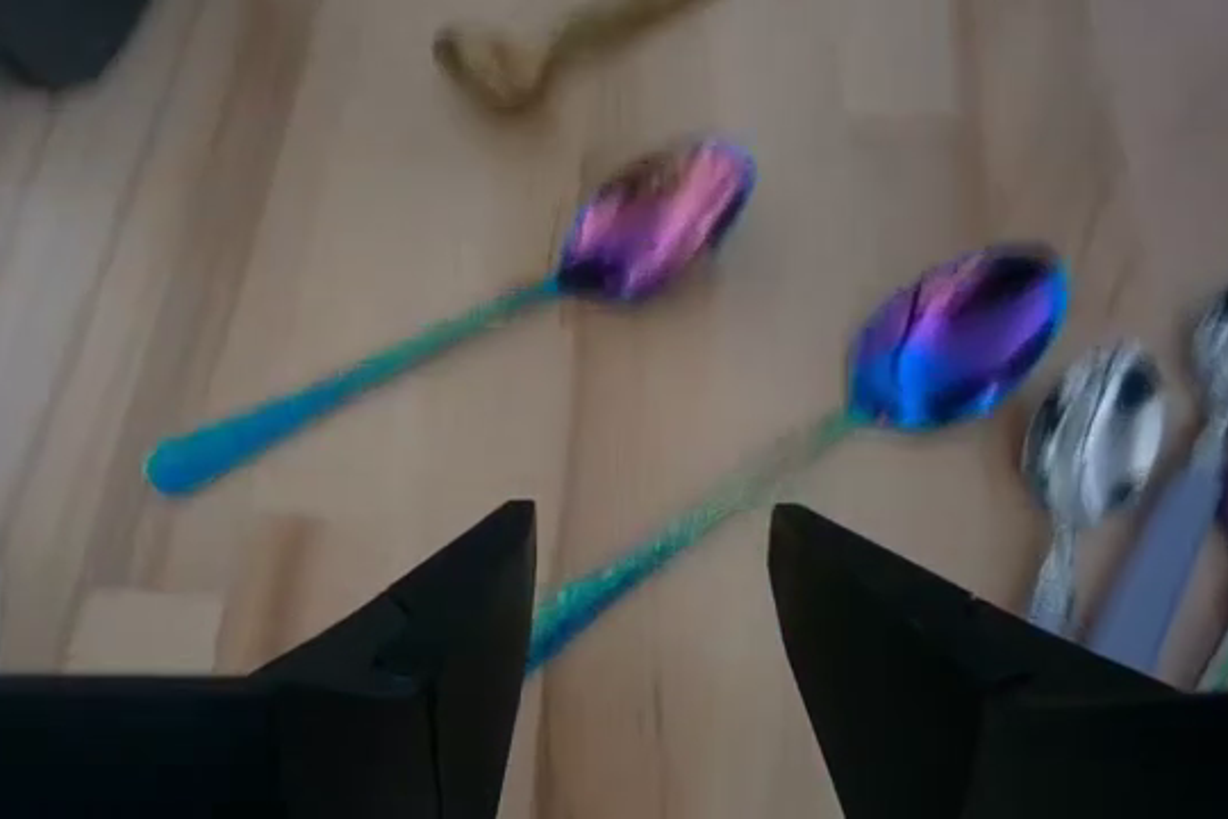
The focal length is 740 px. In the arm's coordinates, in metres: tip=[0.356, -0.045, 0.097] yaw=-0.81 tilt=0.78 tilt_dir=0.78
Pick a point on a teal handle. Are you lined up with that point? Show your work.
Teal handle: at (649, 547)
Where the gripper would land if lowered straight down: (647, 639)
Error right in the picture ≈ 0.001 m
Error up in the picture ≈ 0.025 m
Picture right, in the arm's axes = (cos(yaw), sin(yaw)) = (cos(-0.81), sin(-0.81)) = (0.689, -0.724)
Picture up, in the arm's axes = (-sin(yaw), cos(yaw)) = (0.724, 0.689)
Move = error right * picture right + error up * picture up = 0.001 * (0.689, -0.724) + 0.025 * (0.724, 0.689) = (0.019, 0.017) m
Goal = tip + move = (0.356, -0.045) + (0.019, 0.017) = (0.375, -0.028) m
Distance to move = sqrt(0.019^2 + 0.017^2) = 0.025 m
Lined up (within 0.02 m)? 0.025 >= 0.02, so no
